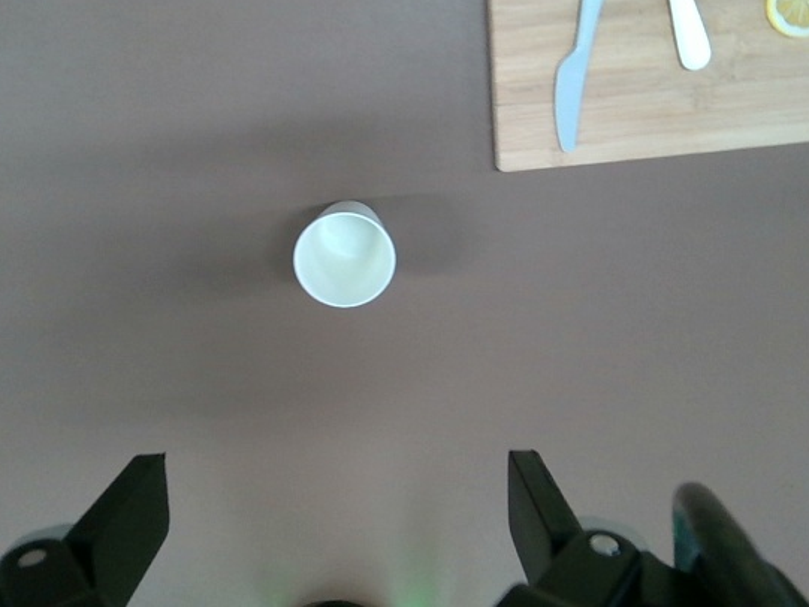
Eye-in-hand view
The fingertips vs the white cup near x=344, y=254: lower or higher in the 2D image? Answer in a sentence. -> In the 2D image, the fingertips appear lower than the white cup near x=344, y=254.
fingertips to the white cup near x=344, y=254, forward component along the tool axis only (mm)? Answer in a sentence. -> Projected onto the approach axis, the distance from the fingertips to the white cup near x=344, y=254 comes to 348 mm.
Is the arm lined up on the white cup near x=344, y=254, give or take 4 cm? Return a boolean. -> True
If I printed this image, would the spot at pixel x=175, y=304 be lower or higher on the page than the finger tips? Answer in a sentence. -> The spot at pixel x=175, y=304 is higher in the image.
